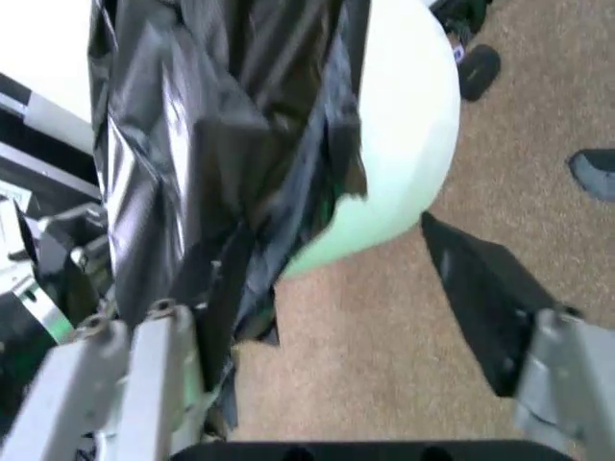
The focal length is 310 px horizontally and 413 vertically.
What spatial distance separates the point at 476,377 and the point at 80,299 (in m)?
0.402

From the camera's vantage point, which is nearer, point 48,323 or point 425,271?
point 48,323

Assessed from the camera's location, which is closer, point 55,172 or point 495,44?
point 495,44

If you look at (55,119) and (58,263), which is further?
(55,119)

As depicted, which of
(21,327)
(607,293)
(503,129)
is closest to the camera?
(21,327)

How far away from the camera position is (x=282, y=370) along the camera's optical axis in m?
0.588

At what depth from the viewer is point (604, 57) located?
1.169ft

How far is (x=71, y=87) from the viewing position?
2.082 feet

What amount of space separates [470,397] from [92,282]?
39.3cm

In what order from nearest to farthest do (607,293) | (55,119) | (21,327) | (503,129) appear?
(21,327) → (607,293) → (503,129) → (55,119)

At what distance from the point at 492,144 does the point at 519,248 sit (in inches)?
4.62

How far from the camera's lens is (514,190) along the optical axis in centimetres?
38.5

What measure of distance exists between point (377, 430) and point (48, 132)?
114.8 centimetres

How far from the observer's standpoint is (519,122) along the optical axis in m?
0.402

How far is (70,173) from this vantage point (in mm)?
1064

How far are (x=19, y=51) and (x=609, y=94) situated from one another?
911mm

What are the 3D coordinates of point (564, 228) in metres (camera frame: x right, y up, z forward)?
(0.289, 0.003, 0.339)

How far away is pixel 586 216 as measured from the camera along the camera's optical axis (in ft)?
1.078

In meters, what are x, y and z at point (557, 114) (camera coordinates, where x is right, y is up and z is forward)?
(0.311, 0.107, 0.374)

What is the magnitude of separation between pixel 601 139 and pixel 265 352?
22.29 inches

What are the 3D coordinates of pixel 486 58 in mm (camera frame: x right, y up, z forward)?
(270, 192, 453)

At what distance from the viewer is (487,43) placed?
1.514 ft

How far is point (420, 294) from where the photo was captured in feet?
1.432
